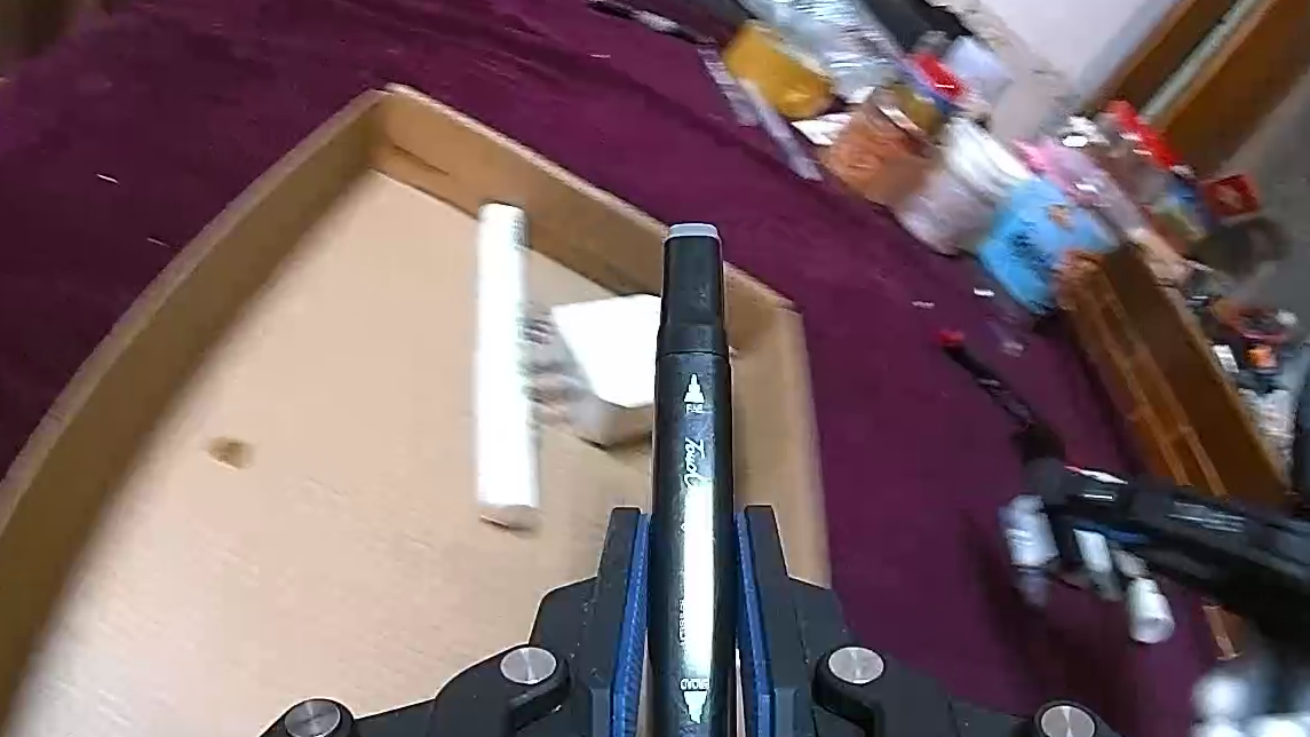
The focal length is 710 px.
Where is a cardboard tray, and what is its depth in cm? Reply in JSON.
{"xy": [109, 381], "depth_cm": 12.8}
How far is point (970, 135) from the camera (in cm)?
56.9
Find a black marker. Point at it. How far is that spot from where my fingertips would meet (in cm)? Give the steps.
Where the fingertips would meet: at (681, 536), depth ≈ 13.1 cm
Black marker: at (692, 496), depth ≈ 10.7 cm
Ahead = object depth - fingertip depth = 10.7 - 13.1 = -2.4 cm
Right of the fingertips ≈ 0.2 cm
Down from the fingertips ≈ -1.3 cm
Total distance = √(ahead² + right² + down²) = √((-2.4)² + 0.2² + (-1.3)²) = 2.7 cm
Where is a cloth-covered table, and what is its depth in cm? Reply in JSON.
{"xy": [109, 61], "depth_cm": 21.1}
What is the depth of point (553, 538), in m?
0.210
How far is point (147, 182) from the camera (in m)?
0.195
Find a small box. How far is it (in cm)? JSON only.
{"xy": [606, 370], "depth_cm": 23.8}
